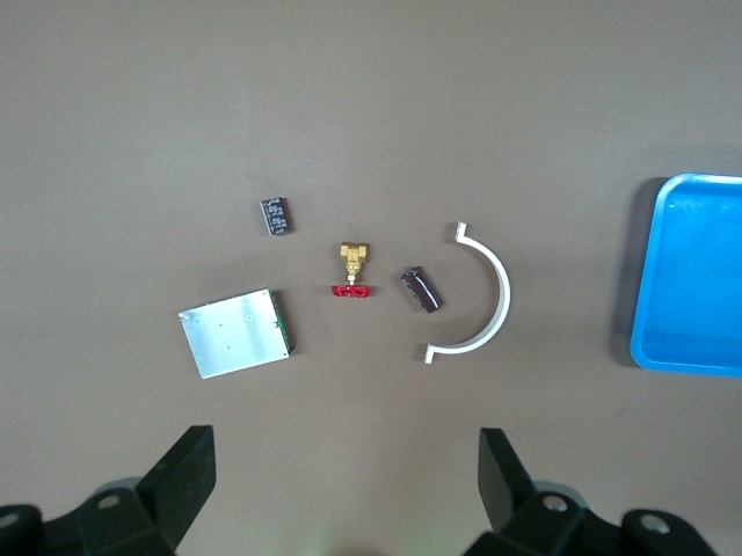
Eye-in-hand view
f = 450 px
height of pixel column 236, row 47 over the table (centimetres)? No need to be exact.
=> Its height is 0 centimeters.
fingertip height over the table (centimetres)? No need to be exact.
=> I'd estimate 47 centimeters.
